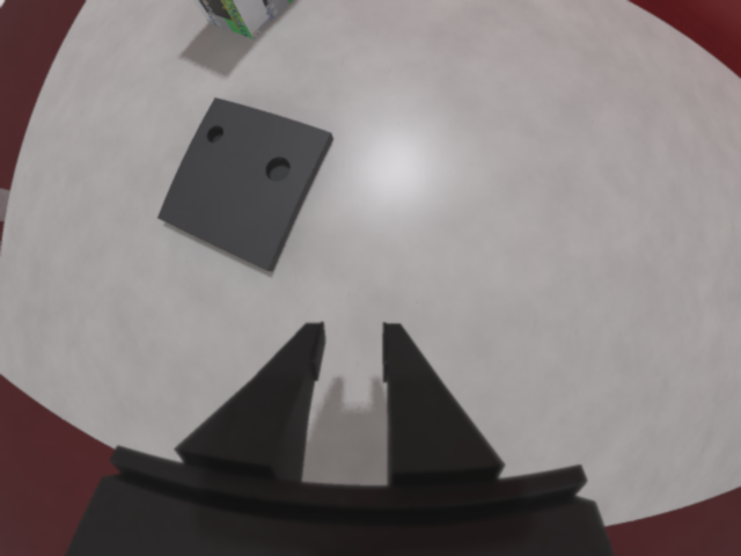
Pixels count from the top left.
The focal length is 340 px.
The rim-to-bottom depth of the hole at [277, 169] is 0.5 inches.
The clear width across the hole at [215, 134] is 0.7 inches.
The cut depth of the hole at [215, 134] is 0.6 inches.
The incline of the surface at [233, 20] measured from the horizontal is 90 degrees.
